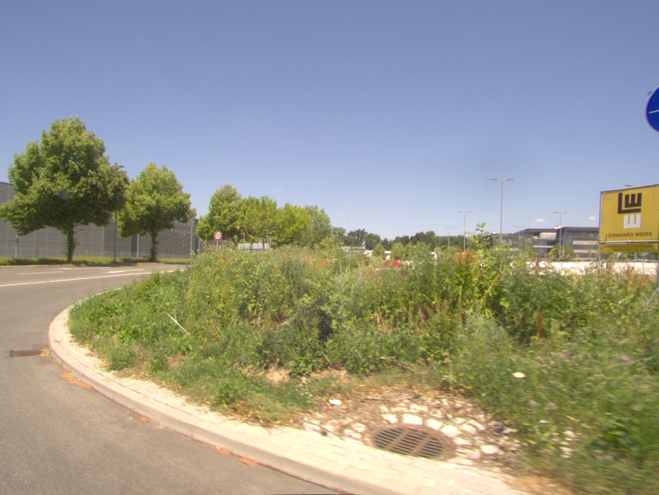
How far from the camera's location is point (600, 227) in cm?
1021

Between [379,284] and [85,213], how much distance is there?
30268 mm

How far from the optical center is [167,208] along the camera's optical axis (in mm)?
39137

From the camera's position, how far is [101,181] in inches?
1100

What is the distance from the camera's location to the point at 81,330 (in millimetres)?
6904

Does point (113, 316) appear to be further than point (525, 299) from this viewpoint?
Yes

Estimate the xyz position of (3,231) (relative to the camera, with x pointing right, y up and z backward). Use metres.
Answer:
(-32.03, 1.51, -38.56)

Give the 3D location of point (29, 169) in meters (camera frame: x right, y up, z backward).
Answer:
(-20.64, 5.12, -27.12)

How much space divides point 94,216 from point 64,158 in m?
5.02

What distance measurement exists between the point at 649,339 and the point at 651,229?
519 centimetres

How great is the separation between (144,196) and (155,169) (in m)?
3.60

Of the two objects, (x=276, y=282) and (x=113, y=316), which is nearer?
(x=276, y=282)

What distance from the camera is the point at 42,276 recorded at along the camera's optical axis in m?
19.4

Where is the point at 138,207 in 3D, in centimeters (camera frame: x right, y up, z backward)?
(-1733, 348, -3610)

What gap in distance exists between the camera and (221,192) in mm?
53983

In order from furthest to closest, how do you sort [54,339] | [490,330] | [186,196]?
[186,196] > [54,339] > [490,330]

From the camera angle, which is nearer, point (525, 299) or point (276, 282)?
point (525, 299)

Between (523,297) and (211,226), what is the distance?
2037 inches

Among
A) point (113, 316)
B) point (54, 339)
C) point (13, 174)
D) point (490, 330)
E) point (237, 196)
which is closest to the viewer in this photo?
point (490, 330)

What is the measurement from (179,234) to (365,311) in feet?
204

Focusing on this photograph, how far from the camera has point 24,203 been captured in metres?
26.3

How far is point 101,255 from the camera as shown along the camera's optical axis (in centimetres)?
3927

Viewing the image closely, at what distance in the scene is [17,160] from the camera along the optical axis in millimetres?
26378
